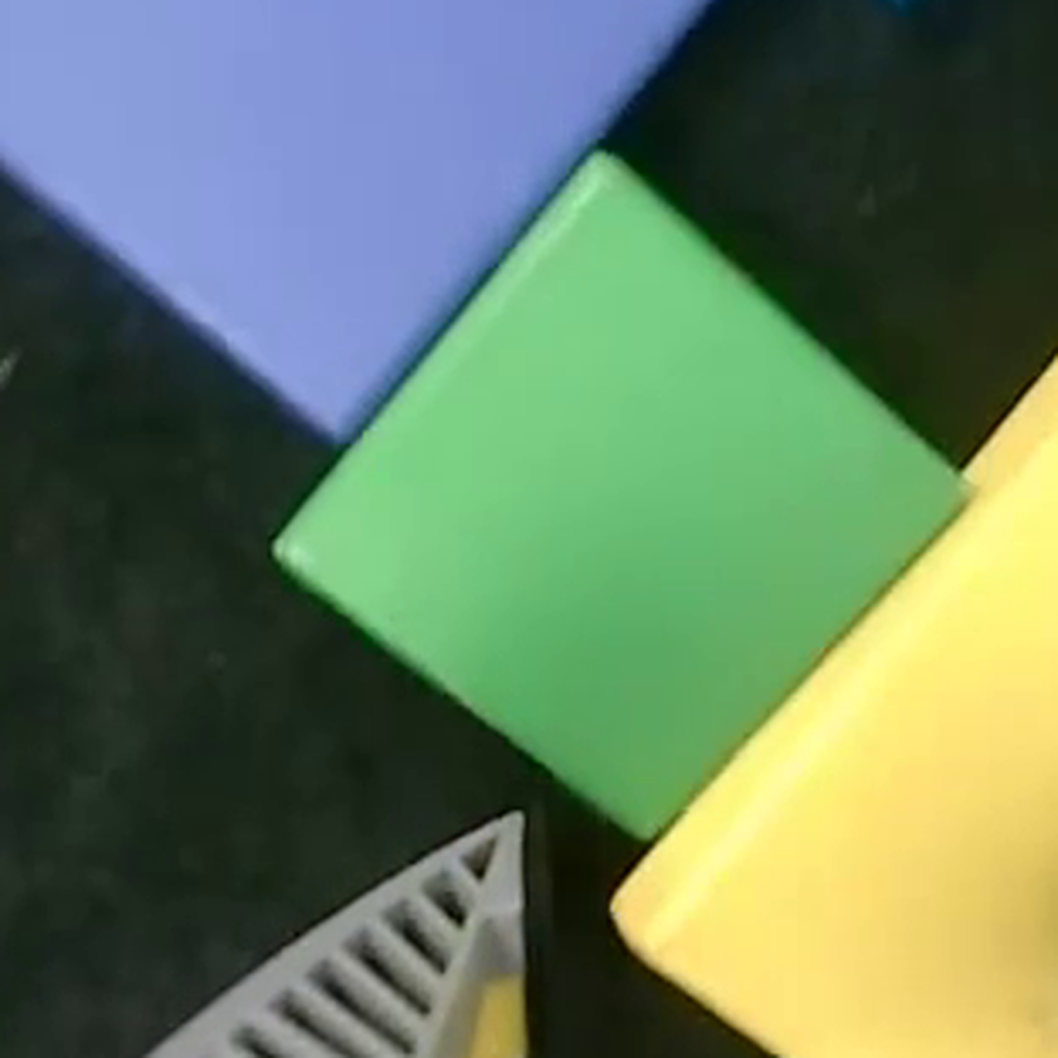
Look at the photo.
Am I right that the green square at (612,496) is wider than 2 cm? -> Yes
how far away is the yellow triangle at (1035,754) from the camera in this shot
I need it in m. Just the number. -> 0.111
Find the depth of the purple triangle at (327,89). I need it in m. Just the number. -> 0.097
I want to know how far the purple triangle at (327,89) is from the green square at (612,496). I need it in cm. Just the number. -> 3.1
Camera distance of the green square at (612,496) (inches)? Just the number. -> 4.0
